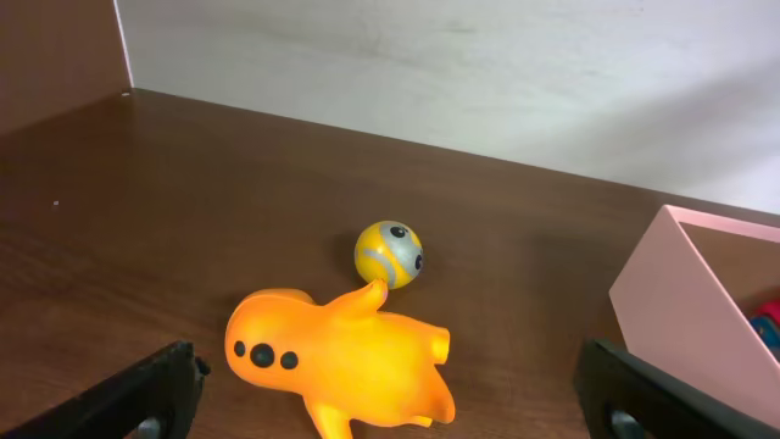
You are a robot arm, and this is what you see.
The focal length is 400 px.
The smooth orange animal at (339, 353) closer than 8 cm to the fingertips? Write 1 for yes and 0 for no.
0
The ball at (388, 249) closer than 10 cm to the fingertips? Write 1 for yes and 0 for no.
0
